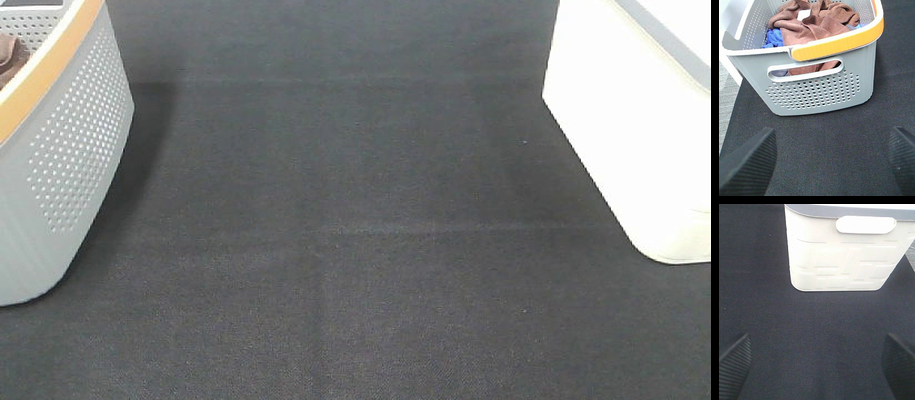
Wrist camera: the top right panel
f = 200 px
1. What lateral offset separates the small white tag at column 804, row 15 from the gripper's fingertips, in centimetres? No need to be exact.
6 to the left
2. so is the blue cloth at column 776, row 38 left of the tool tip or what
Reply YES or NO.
YES
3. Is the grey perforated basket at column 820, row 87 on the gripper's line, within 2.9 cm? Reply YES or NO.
NO
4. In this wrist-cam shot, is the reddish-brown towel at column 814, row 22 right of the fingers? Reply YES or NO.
NO
